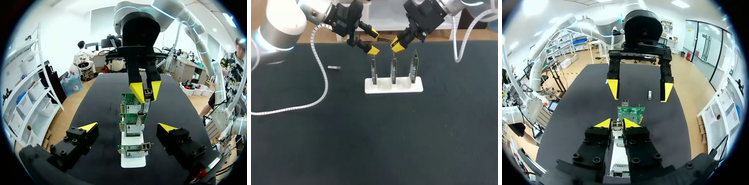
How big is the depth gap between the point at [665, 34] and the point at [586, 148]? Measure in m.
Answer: 3.096 m
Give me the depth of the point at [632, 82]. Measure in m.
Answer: 0.481 m
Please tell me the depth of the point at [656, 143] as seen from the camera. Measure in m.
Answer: 0.228 m
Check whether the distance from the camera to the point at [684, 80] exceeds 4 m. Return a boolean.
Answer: False
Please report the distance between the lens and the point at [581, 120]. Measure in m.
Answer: 0.308 m
